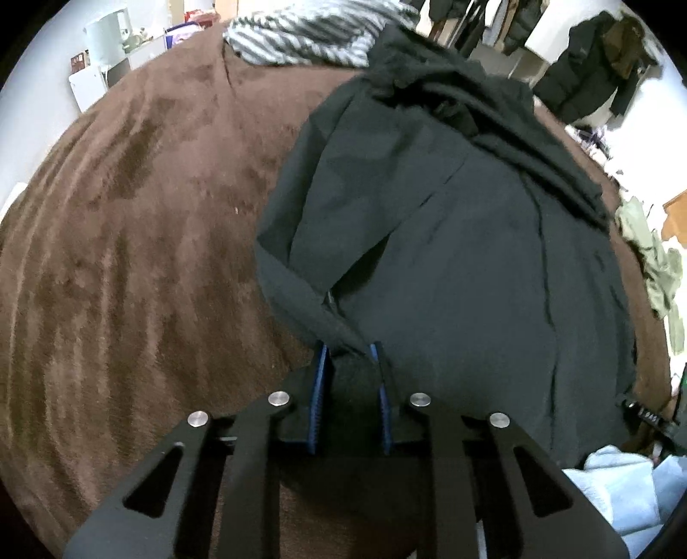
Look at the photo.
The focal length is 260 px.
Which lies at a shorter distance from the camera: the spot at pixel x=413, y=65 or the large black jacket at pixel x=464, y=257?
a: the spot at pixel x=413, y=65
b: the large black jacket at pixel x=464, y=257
b
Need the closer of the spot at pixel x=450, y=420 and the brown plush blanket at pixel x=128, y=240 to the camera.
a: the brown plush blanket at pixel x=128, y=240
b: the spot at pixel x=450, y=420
b
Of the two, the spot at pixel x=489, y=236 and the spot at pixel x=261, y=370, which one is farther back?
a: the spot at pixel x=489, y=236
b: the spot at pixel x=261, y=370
a
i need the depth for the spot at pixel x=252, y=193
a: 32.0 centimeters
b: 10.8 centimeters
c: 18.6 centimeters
c
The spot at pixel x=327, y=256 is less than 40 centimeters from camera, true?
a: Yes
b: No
a
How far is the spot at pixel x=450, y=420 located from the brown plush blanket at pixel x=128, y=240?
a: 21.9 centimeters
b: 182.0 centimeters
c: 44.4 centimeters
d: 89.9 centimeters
a
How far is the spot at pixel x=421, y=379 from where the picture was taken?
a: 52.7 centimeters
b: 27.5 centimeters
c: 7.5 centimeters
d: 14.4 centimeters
d
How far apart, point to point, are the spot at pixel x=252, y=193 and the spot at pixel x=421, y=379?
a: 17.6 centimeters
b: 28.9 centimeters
a
